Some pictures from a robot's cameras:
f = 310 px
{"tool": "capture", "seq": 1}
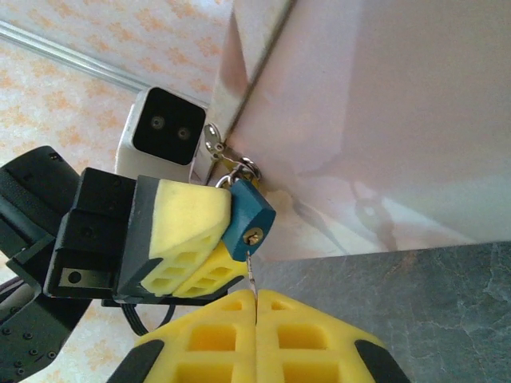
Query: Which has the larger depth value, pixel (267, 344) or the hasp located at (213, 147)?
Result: The hasp located at (213, 147).
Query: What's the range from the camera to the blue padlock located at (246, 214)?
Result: 11.7 centimeters.
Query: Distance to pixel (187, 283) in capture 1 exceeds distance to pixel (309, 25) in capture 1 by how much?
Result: 7.6 centimeters.
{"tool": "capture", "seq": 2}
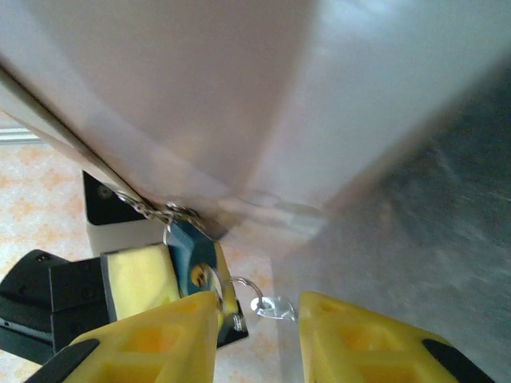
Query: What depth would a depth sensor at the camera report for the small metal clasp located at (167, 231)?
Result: 12.8 centimeters.
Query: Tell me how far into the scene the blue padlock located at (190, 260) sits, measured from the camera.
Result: 11.2 centimeters.
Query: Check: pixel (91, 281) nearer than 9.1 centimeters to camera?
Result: No.
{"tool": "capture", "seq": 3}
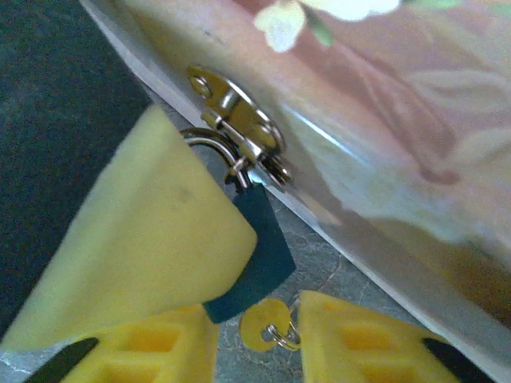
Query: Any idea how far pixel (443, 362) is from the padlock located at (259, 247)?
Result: 4.0 centimeters.
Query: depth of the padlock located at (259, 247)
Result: 6.8 centimeters.
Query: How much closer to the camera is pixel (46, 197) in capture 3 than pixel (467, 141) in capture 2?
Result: 8.9 centimeters.
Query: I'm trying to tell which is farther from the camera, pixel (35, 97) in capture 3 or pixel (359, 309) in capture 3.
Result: Pixel (359, 309) in capture 3.
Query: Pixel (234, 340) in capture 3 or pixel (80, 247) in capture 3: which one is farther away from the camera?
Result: Pixel (234, 340) in capture 3.
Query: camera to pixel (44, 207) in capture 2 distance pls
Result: 73.5 centimeters.
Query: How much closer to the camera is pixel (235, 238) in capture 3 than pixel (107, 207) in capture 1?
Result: 10.7 centimeters.
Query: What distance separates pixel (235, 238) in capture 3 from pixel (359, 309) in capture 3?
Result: 4.0 centimeters.
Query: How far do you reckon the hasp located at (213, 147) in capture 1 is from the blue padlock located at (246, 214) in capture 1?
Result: 4.0 centimeters.
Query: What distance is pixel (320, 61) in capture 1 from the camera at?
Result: 7.6 centimeters.
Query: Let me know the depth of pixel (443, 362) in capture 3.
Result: 5.6 centimeters.
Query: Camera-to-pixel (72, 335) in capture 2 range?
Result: 15.8 centimeters.
